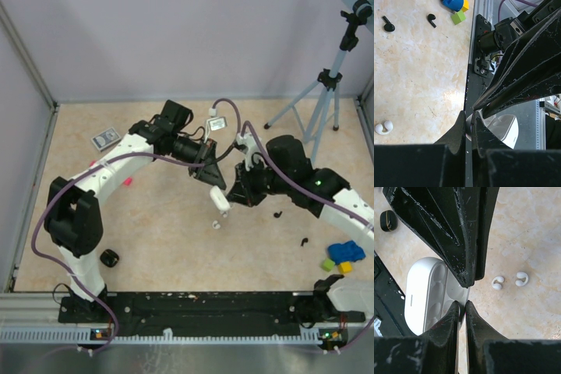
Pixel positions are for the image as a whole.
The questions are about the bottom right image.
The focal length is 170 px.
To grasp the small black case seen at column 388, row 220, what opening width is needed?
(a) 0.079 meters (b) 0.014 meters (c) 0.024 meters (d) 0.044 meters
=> d
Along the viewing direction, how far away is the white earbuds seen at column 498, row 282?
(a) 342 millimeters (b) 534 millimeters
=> a
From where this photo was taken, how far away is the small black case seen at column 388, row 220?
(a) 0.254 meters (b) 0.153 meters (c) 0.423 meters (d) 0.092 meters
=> c
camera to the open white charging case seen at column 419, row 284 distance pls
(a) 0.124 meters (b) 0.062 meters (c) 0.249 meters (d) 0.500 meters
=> a
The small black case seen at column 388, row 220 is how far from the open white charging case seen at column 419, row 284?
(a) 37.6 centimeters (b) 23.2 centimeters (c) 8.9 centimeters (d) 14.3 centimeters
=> a
